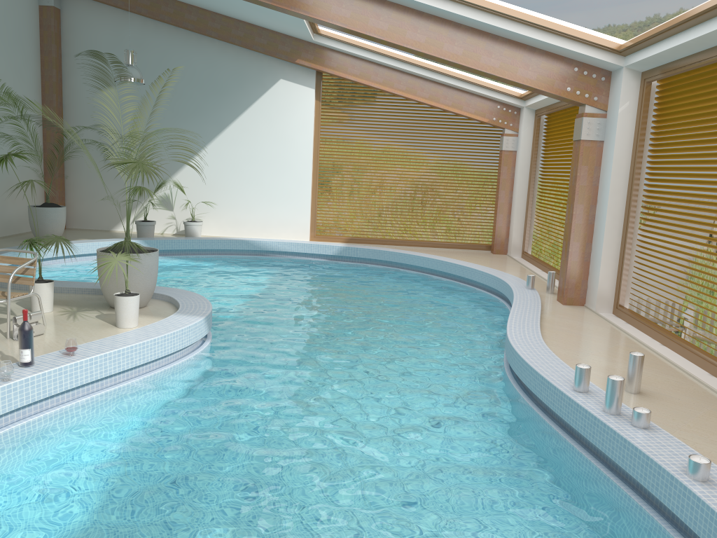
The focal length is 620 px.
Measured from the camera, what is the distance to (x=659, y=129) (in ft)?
25.0

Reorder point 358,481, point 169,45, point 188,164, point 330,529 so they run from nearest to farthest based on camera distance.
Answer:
1. point 330,529
2. point 358,481
3. point 188,164
4. point 169,45

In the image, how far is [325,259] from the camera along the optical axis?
12965 mm

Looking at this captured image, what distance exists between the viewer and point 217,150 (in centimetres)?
1343

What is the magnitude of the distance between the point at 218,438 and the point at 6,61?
10565 millimetres

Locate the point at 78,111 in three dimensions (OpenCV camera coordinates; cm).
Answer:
(-602, -340, 1336)

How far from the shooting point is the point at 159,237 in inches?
521

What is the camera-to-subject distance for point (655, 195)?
1593 cm

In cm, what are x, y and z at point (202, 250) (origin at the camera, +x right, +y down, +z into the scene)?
(-322, -38, 1276)

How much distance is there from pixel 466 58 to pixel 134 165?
446 cm

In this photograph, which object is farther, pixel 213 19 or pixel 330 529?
pixel 213 19

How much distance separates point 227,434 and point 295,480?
2.72 ft

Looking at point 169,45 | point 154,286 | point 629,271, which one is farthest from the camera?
point 169,45

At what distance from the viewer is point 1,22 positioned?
11.5m

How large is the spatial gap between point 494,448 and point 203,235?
34.3 feet

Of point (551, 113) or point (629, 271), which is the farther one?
point (551, 113)

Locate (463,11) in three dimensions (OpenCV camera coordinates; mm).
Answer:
(1259, -3094, 7467)

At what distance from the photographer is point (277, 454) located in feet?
13.9

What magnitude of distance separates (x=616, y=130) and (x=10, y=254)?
9113 mm

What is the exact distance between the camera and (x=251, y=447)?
170 inches

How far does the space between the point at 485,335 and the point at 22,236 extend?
9.53 meters

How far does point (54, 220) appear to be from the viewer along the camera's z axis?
11.7 meters

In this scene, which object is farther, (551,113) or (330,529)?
(551,113)
